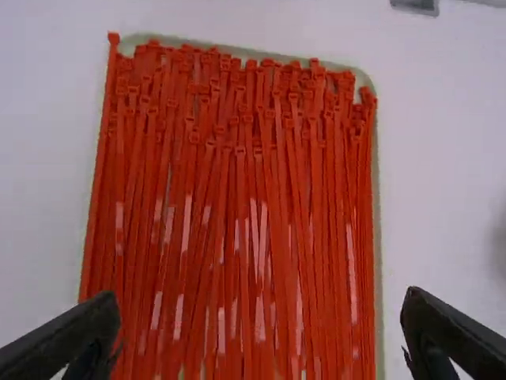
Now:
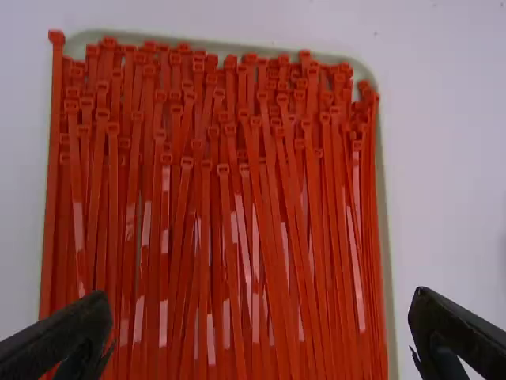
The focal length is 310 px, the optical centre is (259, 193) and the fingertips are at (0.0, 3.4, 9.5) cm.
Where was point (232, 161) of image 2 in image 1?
[248, 145]
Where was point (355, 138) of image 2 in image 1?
[354, 134]
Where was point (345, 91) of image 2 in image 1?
[348, 94]
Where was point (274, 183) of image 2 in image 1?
[283, 166]
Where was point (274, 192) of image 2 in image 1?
[282, 175]
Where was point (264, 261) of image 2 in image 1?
[270, 234]
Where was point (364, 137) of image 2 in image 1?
[362, 133]
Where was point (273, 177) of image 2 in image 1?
[282, 162]
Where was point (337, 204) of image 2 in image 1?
[336, 189]
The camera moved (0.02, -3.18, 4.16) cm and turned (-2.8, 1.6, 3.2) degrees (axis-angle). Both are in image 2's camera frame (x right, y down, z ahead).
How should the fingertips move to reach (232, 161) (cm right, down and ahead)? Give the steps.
Same point in image 1: (248, 145)
Lens distortion: small
With the camera's turn undone = (248, 145) rotated by (2.8, -1.6, -3.2) degrees = (236, 130)
Parallax in y = 130 - 161 = -31 px
Pixels from centre = 130 - 193 = -63 px
Depth = (focal length * move down - pixels from centre * move ahead) / parallax = (310 * (-3.18) - (-63) * 4.16) / (-31) = (-985.8 - (-262.08)) / (-31) = -723.72 / (-31) = 23.3 cm
Right of the camera = (x - centre x) * depth / focal length = (232 - 259) * 23.3 / 310 = -2.0 cm
Down from the camera = (y - centre y) * depth / focal length = (161 - 193) * 23.3 / 310 = -2.4 cm
Offset = (right, down, depth) - fingertips = (-2.0, -2.4, 23.3) - (0.0, 3.4, 9.5) = (-2.0, -5.8, 13.8) cm
Would closing now pinch that exact spot? no
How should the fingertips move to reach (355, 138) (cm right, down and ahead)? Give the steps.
Same point in image 1: (354, 134)
Lens distortion: small
With the camera's turn undone = (354, 134) rotated by (2.8, -1.6, -3.2) degrees = (342, 114)
Parallax in y = 114 - 138 = -24 px
Pixels from centre = 114 - 193 = -79 px
Depth = (focal length * move down - pixels from centre * move ahead) / parallax = (310 * (-3.18) - (-79) * 4.16) / (-24) = (-985.8 - (-328.64)) / (-24) = -657.16 / (-24) = 27.4 cm
Right of the camera = (x - centre x) * depth / focal length = (355 - 259) * 27.4 / 310 = 8.5 cm
Down from the camera = (y - centre y) * depth / focal length = (138 - 193) * 27.4 / 310 = -4.9 cm
Offset = (right, down, depth) - fingertips = (8.5, -4.9, 27.4) - (0.0, 3.4, 9.5) = (8.5, -8.3, 17.9) cm
Would closing now pinch that exact spot? no
